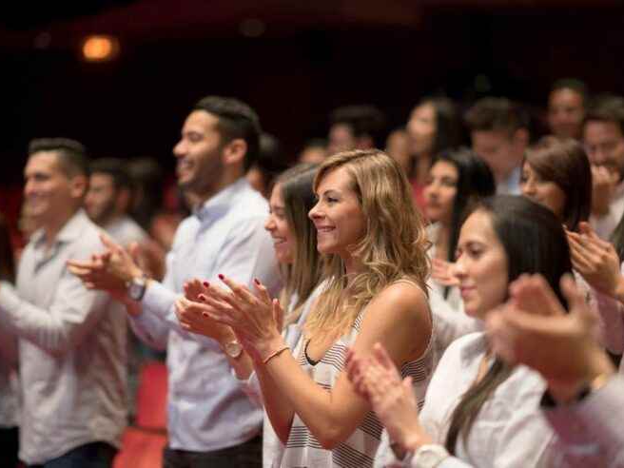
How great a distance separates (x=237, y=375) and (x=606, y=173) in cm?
176

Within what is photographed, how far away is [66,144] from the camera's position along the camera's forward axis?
4.16 meters

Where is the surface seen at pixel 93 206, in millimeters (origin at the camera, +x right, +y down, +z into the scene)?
(-1151, -143, 6093)

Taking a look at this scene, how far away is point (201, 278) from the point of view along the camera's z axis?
353 centimetres

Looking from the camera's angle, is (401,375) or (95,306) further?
(95,306)

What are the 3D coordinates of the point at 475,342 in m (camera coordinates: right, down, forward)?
(0.31, 0.20, 2.18)

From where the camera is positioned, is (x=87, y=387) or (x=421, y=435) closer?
(x=421, y=435)

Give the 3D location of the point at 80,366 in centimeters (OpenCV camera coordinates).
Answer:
(-76, 43, 378)

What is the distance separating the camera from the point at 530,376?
6.50 feet

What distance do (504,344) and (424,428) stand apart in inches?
18.2

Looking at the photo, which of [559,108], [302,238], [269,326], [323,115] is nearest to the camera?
[269,326]

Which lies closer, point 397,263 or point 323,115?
point 397,263

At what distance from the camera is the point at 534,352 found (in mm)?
1643

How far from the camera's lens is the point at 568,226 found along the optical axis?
10.7 ft

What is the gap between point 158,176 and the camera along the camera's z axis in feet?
24.8

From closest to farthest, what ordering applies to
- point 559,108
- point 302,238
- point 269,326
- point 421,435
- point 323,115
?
point 421,435
point 269,326
point 302,238
point 559,108
point 323,115

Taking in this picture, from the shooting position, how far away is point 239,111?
3825mm

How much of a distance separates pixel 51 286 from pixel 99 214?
2199 mm

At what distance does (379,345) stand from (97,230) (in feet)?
6.84

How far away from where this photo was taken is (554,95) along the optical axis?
6.00 metres

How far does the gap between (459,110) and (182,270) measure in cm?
381

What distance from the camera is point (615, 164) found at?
179 inches

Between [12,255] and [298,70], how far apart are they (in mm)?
5414
